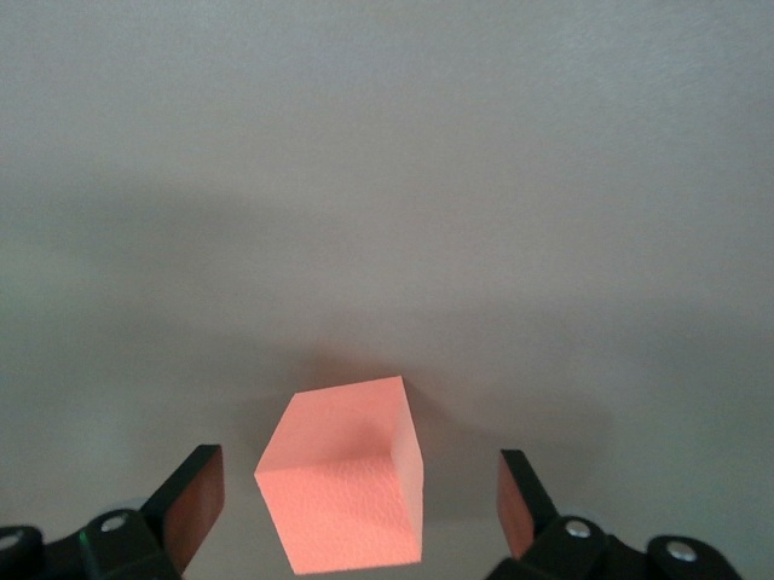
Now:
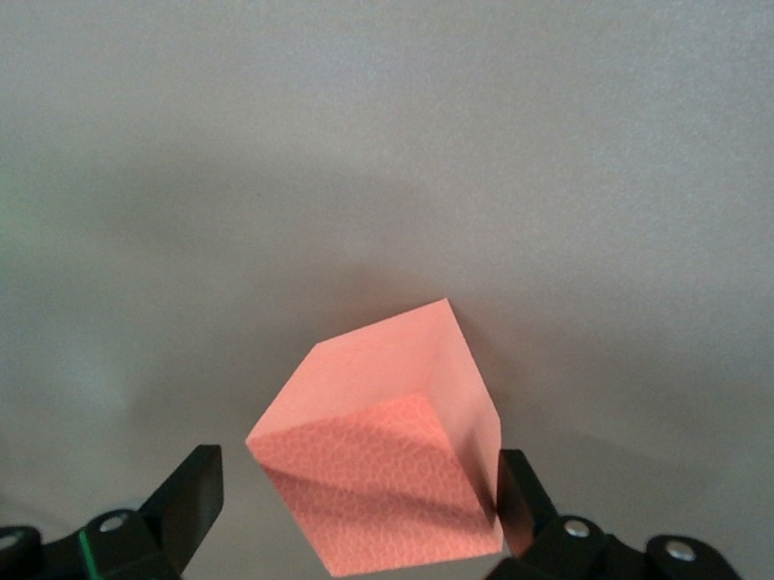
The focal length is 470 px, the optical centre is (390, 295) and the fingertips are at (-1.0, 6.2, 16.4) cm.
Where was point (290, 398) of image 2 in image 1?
[284, 441]
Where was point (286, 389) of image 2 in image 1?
[278, 432]
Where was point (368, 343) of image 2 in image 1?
[341, 404]
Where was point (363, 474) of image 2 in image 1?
[339, 505]
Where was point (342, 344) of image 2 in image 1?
[320, 400]
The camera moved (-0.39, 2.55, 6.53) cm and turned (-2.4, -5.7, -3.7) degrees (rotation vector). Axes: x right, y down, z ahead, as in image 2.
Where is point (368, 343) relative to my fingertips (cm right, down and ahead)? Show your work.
In image 1: (341, 404)
Lens distortion: small
Without the rotation = (341, 404) rotated by (2.4, 5.7, 3.7) degrees = (382, 381)
Parallax in y = 381 − 343 = 38 px
Pixels from centre = 381 − 295 = 86 px
Depth = (focal length × move down − pixels from centre × move ahead) ÷ parallax = (470 × 2.55 − 86 × 6.53) ÷ 38 = (1198.5 − 561.58) ÷ 38 = 636.92 ÷ 38 = 16.8 cm
Right of the camera = (x − centre x) × depth ÷ focal length = (368 − 390) × 16.8 ÷ 470 = -0.8 cm
Down from the camera = (y − centre y) × depth ÷ focal length = (343 − 295) × 16.8 ÷ 470 = 1.7 cm
From the fingertips = (right, down, depth) − fingertips = (-0.8, 1.7, 16.8) − (-1.0, 6.2, 16.4) = (0.2, -4.5, 0.4) cm
Is that point where the fingertips would close? no
